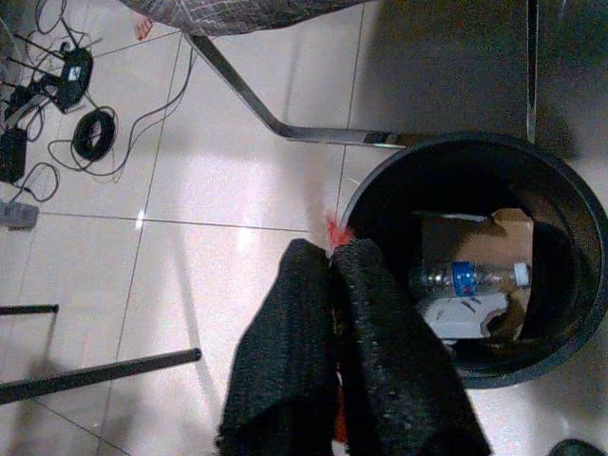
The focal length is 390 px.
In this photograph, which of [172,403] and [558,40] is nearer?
[558,40]

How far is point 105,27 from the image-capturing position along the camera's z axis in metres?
1.242

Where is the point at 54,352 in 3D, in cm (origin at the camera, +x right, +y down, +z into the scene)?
(-71.5, 37.2, 108.4)

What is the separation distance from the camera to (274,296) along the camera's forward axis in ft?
0.231

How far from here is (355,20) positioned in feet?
2.490

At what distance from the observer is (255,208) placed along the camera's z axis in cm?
80.4

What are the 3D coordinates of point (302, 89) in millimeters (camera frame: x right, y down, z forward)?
(-4, -276, 793)

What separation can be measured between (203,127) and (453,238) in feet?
2.088

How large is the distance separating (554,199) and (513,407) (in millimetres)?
306

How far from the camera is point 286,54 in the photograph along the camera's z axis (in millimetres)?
827

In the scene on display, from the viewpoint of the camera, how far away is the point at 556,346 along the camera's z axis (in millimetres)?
356

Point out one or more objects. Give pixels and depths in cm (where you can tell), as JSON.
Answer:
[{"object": "plastic bottle", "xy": [470, 278], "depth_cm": 52.8}, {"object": "thin red scrap", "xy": [334, 232]}]

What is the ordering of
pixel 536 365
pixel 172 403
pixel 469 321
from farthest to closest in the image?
pixel 172 403 → pixel 469 321 → pixel 536 365

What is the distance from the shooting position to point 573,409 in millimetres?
497

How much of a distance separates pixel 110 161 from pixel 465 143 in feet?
3.322

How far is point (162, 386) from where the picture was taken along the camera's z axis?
85.4cm

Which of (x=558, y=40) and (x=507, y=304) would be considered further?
(x=558, y=40)
